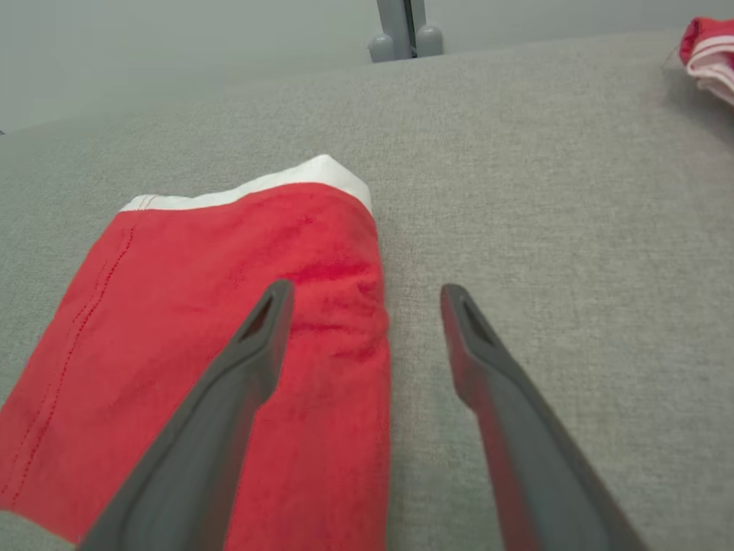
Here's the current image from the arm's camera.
Prompt: I need to know which is nearer the camera, point (x=168, y=513) or point (x=560, y=402).
Options: point (x=560, y=402) | point (x=168, y=513)
Response: point (x=168, y=513)

Prompt: Pick the nearer of the garment @ (x=203, y=343) and point (x=17, y=358).
Options: the garment @ (x=203, y=343) | point (x=17, y=358)
Response: the garment @ (x=203, y=343)

Prompt: Estimate the distance from the camera to point (x=696, y=249).
Options: 30 cm | 16 cm | 9 cm
Response: 16 cm

